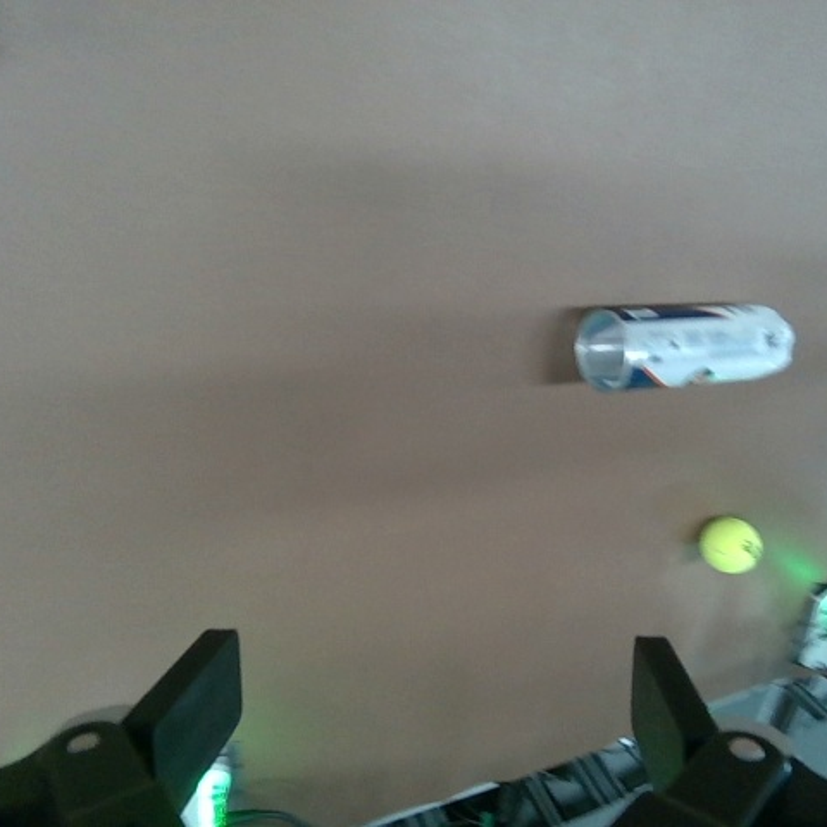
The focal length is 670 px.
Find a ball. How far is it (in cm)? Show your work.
Position in the image: (733, 547)
Opposite edges: (700, 545), (762, 545)
Size in pixels = 762 - 700 = 62 px
Physical size ~ 7.2 cm
Depth = focal length * physical size / size in pixels = 670 * 7.2 / 62 = 77.8 cm
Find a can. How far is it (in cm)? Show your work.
Position in the image: (652, 345)
Opposite edges: (682, 305), (685, 385)
Size in pixels = sqrt((685 - 682)**2 + (385 - 305)**2) = 80 px
Physical size ~ 7.3 cm
Depth = focal length * physical size / size in pixels = 670 * 7.3 / 80 = 61.1 cm
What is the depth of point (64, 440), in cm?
47.4
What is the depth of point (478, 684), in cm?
78.2
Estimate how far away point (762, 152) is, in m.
0.629
